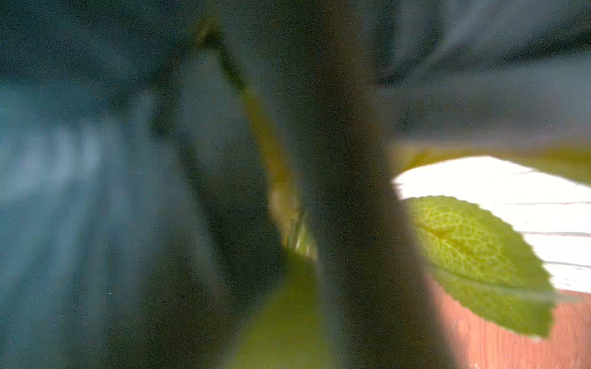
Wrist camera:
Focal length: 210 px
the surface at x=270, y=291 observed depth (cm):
6.9
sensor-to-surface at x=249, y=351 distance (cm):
6.2
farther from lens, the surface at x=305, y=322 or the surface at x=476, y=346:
surface at x=476, y=346
